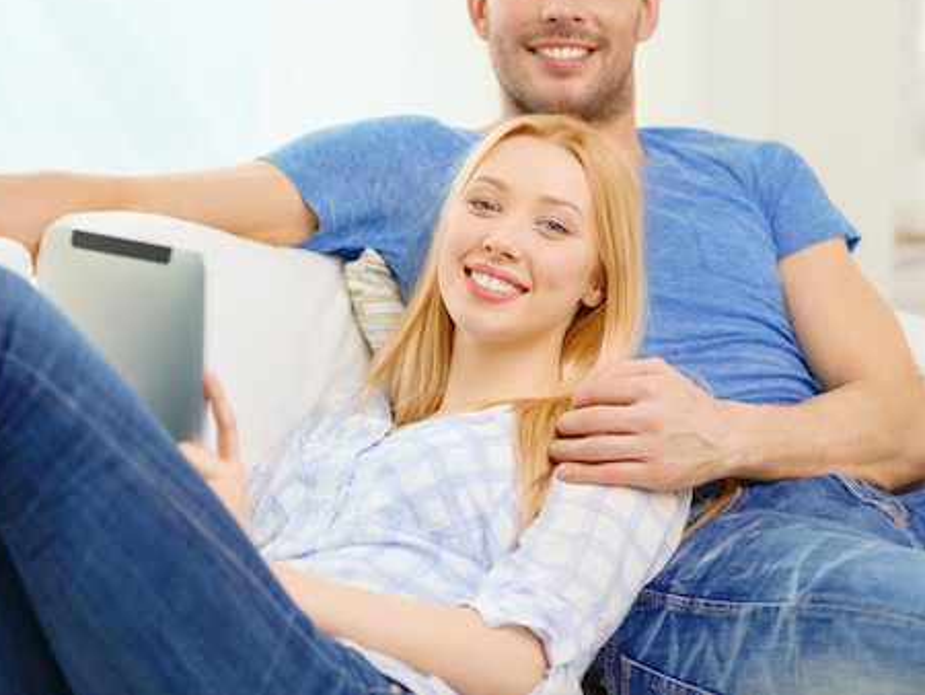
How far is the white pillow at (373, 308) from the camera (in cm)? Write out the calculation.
Edge pixels: (348, 261), (382, 348)
Actual size ≈ 7.1 cm
Apparent size = √((382 - 348)² + (348 - 261)²) = 93 px
Focal length ≈ 3600 px
Distance from the camera = focal length · actual size / apparent size = 3600 · 7.1 / 93 = 274.8 cm
